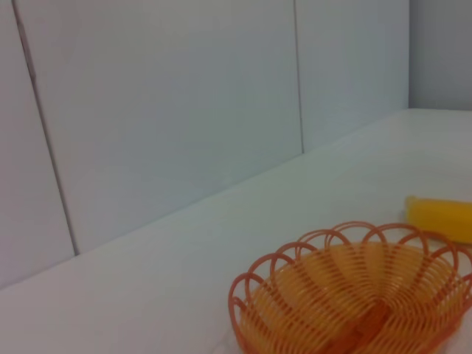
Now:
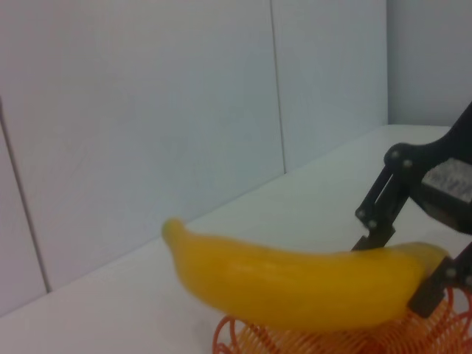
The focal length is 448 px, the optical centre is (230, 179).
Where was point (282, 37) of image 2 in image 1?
[303, 19]
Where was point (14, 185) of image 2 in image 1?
[47, 153]
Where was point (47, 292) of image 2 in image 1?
[75, 254]
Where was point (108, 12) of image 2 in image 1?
out of view
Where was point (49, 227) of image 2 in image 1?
[79, 194]
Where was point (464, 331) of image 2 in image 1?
[467, 291]
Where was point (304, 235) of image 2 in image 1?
[319, 210]
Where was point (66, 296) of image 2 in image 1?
[93, 259]
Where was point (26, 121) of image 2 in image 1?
[60, 93]
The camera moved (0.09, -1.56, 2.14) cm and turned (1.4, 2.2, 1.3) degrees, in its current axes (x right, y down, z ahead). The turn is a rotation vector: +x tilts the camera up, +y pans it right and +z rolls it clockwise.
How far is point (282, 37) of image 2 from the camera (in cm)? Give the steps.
Same point in image 1: (303, 19)
Lens distortion: small
Corrected for the turn = (303, 19) rotated by (-1.4, -2.2, -1.3) degrees = (281, 31)
Shift in y = 31 - 37 = -6 px, too small to triangulate
Depth by eye ~ 65.5 cm
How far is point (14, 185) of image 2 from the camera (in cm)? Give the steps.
Same point in image 1: (47, 153)
Lens distortion: small
Corrected for the turn = (47, 153) rotated by (-1.4, -2.2, -1.3) degrees = (26, 168)
Shift in y = 168 - 185 = -17 px
Pixels from centre = 168 - 179 = -11 px
Depth = (focal length * move down - pixels from centre * move ahead) / shift = (448 * (-1.56) - (-11) * 2.14) / (-17) = (-698.88 - (-23.54)) / (-17) = -675.34 / (-17) = 39.7 cm
